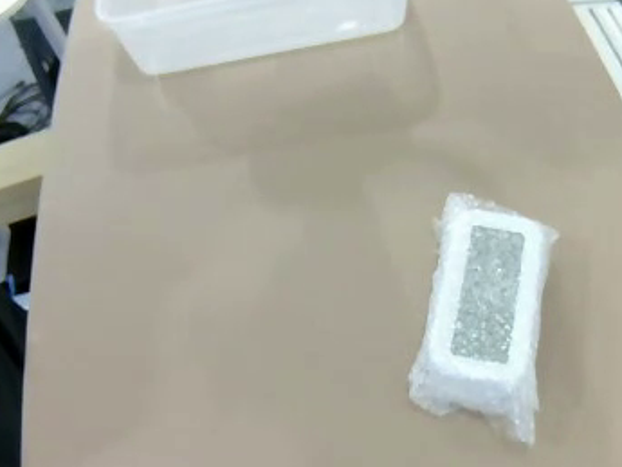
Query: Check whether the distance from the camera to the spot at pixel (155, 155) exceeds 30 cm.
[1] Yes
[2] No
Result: 1
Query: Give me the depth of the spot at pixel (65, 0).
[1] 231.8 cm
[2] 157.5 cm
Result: 2
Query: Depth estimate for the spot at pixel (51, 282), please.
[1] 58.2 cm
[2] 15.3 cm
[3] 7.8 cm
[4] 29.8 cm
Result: 1
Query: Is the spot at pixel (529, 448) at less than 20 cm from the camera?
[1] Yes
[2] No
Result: 2
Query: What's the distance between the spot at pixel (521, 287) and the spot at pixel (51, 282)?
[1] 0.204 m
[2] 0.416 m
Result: 2
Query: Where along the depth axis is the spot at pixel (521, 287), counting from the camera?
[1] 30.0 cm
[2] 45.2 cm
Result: 2
